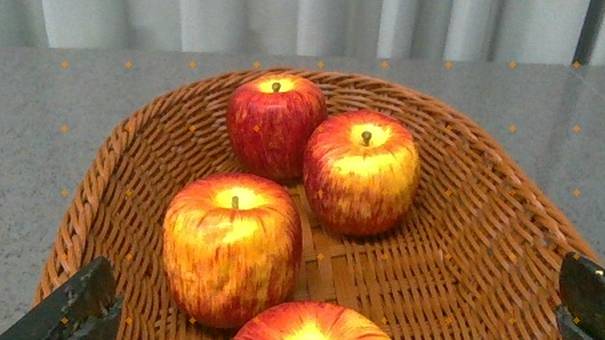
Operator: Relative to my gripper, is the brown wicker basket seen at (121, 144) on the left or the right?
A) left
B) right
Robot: A)
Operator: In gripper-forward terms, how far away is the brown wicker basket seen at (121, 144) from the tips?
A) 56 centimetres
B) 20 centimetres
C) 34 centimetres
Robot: B)
